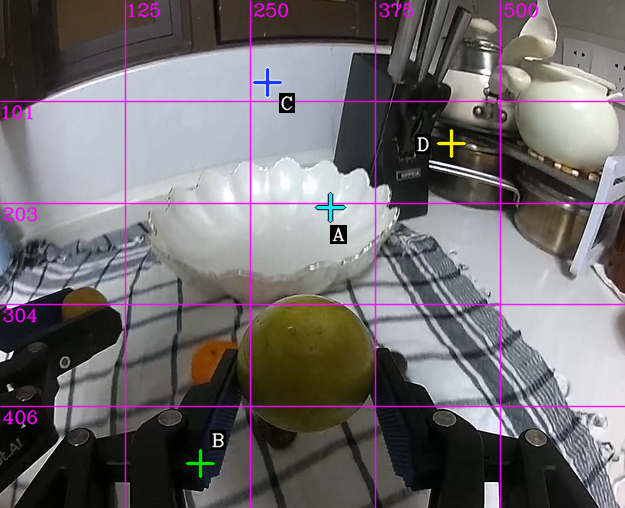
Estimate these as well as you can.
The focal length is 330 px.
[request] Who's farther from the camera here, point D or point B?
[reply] Point D.
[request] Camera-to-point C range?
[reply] About 46.8 centimetres.
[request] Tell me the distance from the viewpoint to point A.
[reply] About 45.1 centimetres.
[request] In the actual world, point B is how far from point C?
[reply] About 52.0 centimetres.
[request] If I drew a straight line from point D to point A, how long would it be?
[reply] About 22.6 centimetres.
